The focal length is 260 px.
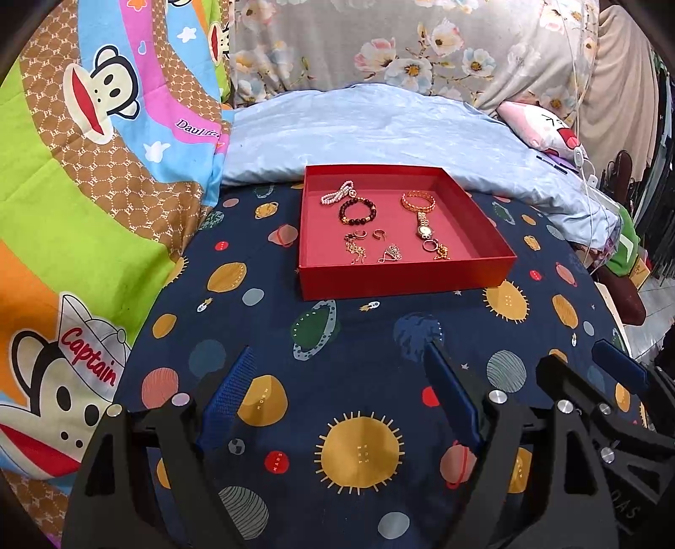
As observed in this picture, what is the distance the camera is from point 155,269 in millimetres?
280

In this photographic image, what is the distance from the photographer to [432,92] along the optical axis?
940 millimetres

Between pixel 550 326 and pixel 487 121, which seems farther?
pixel 487 121

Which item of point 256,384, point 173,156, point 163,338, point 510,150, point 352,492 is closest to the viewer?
point 352,492

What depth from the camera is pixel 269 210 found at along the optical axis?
15.58 inches

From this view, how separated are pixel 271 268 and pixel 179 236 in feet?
0.551

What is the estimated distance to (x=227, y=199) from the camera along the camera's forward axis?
17.07 inches

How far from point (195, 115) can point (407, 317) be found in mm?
632

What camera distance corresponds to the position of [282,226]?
0.360 m

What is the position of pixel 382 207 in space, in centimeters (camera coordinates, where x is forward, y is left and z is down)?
(39.5, -7.0, -10.4)

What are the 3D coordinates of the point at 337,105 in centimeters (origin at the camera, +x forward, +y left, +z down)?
(80.9, 0.1, -61.7)

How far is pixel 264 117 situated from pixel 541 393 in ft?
3.013

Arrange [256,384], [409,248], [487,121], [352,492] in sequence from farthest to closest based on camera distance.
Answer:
1. [487,121]
2. [409,248]
3. [256,384]
4. [352,492]

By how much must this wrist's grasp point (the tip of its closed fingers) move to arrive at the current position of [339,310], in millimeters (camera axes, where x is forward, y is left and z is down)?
(131, -2, 1)

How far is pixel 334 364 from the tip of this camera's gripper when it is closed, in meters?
0.101

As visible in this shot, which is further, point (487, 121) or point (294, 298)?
point (487, 121)

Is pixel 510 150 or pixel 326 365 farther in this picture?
pixel 510 150

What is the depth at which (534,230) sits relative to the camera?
0.379 m

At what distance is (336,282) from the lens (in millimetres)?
250

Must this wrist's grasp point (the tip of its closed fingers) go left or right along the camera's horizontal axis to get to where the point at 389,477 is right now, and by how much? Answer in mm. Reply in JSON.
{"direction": "right", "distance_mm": 40}

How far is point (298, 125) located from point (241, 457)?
70.4 cm

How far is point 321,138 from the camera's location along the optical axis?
0.527 metres

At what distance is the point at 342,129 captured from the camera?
1.909ft

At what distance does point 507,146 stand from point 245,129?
33.25 inches

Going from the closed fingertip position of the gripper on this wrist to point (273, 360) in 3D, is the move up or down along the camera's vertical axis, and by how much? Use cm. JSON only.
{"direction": "down", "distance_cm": 4.3}

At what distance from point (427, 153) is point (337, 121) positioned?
0.964ft

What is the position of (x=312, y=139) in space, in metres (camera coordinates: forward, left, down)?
(0.520, 0.055, -0.297)
